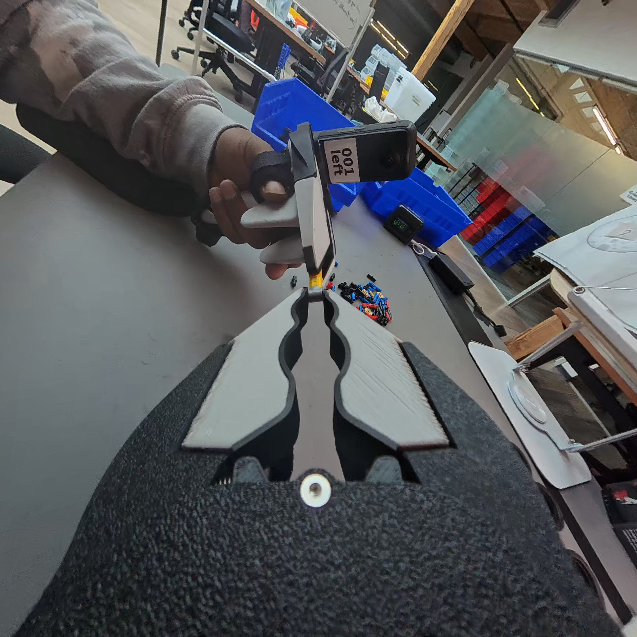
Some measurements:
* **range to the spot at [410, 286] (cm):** 50.0
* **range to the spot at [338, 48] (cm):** 291.1
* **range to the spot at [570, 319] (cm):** 143.7
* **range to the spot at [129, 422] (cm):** 15.6
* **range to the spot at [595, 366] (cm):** 141.0
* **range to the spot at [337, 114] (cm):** 62.9
